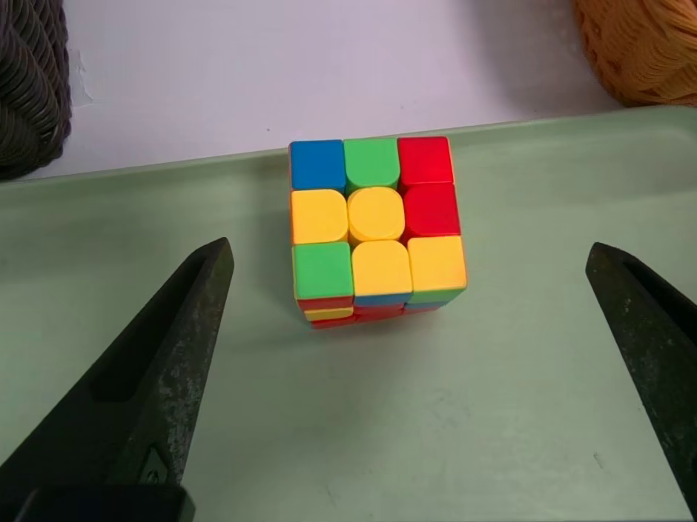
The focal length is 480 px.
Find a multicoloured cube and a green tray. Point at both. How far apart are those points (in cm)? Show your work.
Multicoloured cube: at (374, 222), depth ~ 15.6 cm
Green tray: at (566, 415), depth ~ 19.9 cm
Gap in the image plane ~ 11.1 cm
Depth gap = 19.9 - 15.6 = 4.3 cm
Straight-line distance = sqrt(gap in the image plane**2 + depth gap**2) = sqrt(11.1**2 + 4.3**2) = 11.9 cm
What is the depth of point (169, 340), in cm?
8.6
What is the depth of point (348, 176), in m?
0.160
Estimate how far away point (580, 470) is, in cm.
19.3
